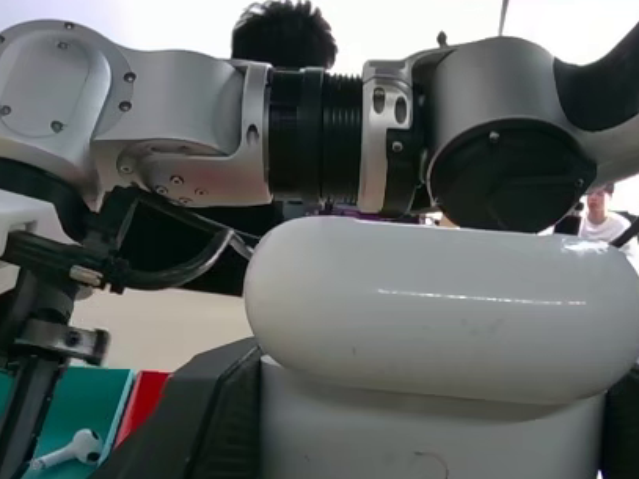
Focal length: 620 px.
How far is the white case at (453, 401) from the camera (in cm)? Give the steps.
Actual span ≈ 4.7 cm
Edges: (263, 385), (602, 414)
Span in the image = √((602 − 263)² + (414 − 385)²) = 340 px
Depth = focal length × actual span / span in the image = 620 × 4.7 / 340 = 8.6 cm
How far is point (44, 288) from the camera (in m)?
0.221
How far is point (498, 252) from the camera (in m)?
0.078
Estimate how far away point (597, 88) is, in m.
0.244
